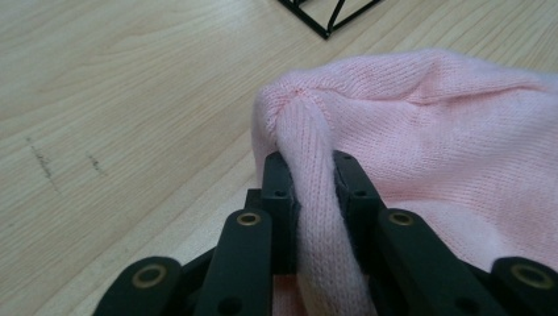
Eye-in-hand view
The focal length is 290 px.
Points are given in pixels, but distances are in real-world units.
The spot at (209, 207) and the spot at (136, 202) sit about 3.7 cm from each other.
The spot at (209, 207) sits 14.1 cm from the camera.
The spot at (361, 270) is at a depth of 7.7 cm.
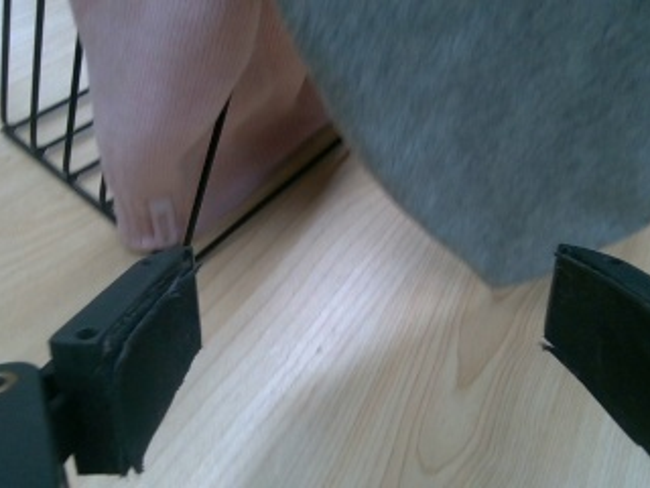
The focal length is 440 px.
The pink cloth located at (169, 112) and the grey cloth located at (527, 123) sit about 13.0 cm from each other.
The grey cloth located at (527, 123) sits 15.8 cm from the camera.
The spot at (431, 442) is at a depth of 19.0 cm.
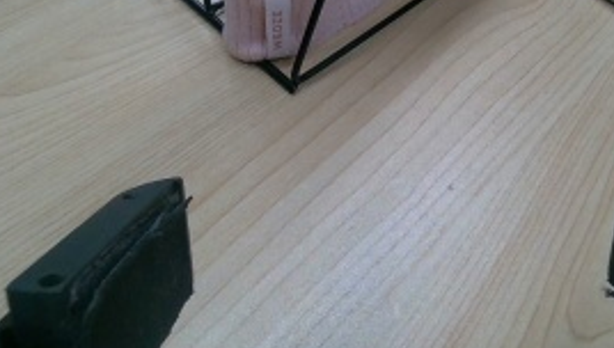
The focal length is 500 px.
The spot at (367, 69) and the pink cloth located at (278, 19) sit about 4.8 cm from each other.
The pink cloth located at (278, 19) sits 20.4 cm from the camera.
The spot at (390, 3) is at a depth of 24.9 cm.
